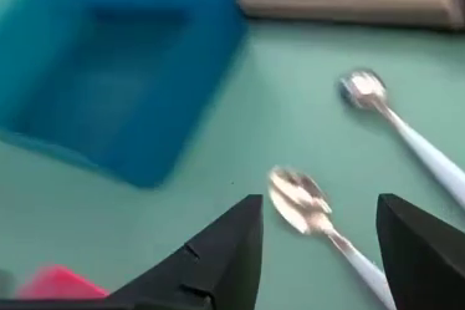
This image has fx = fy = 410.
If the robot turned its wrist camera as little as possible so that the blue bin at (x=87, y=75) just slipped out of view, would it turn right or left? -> right
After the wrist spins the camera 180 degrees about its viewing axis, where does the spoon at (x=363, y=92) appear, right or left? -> left
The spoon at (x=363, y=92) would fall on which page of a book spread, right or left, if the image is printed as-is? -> right
